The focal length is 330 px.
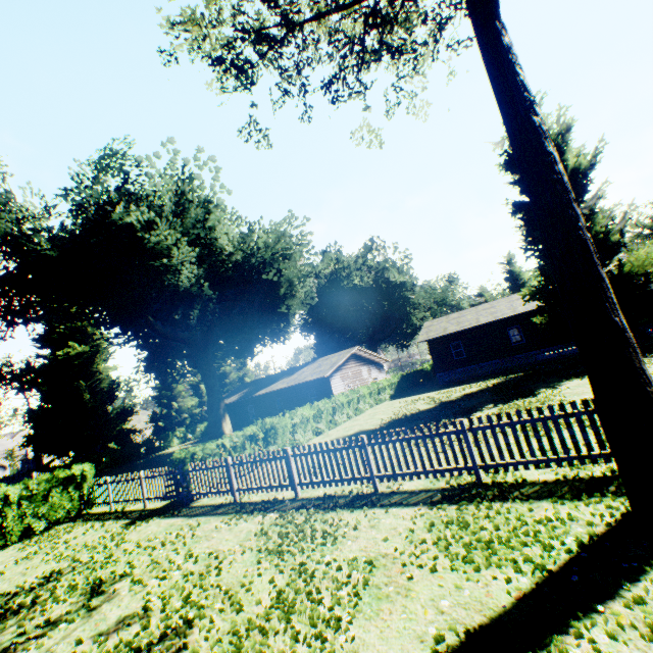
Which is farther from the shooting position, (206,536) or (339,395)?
(339,395)

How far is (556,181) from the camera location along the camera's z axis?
5.16 m

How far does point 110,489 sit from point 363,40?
791 inches

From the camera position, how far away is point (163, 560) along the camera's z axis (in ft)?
24.3

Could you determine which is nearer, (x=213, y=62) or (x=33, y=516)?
(x=213, y=62)

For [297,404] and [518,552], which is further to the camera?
[297,404]

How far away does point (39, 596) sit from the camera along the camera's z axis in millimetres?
7129

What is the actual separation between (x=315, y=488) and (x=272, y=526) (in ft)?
7.50

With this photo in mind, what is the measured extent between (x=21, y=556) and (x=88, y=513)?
4250mm

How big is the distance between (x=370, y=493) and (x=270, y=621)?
420 centimetres

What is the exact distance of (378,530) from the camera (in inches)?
246

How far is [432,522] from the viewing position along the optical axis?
585 centimetres

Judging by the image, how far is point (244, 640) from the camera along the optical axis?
4117mm

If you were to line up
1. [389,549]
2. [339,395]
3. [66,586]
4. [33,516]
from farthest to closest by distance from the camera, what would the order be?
1. [339,395]
2. [33,516]
3. [66,586]
4. [389,549]

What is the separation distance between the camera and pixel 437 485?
7.64 m

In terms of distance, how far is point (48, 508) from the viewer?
13.3m

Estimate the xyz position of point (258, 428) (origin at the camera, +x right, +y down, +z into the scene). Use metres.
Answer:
(-3.34, 5.00, 16.08)

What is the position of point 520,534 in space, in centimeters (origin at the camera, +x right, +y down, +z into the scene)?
(295, 315, 496)

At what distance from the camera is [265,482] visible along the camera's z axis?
10.1 metres

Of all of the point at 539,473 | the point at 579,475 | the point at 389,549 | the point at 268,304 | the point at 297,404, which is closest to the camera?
the point at 389,549

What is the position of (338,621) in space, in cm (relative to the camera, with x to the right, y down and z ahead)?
(15, 366, 405)

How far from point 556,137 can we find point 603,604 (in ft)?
99.3

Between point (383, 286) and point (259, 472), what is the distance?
38.2m
